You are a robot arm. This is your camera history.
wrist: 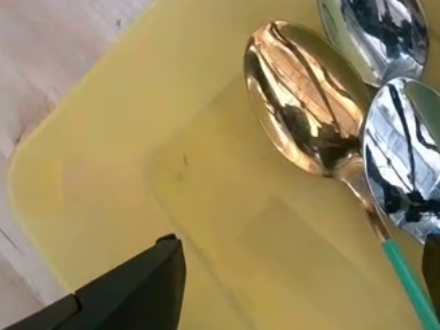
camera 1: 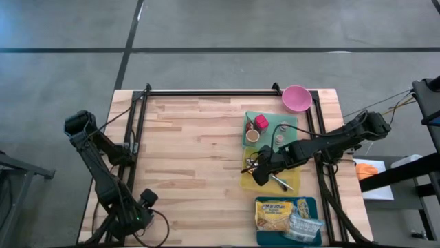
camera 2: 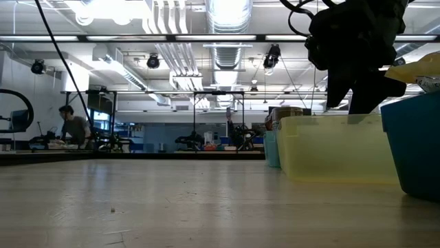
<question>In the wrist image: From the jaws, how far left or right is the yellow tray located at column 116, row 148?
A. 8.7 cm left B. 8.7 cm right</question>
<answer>A</answer>
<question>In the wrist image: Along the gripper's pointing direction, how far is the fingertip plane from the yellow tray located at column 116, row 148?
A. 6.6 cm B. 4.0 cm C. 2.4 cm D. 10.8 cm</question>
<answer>D</answer>
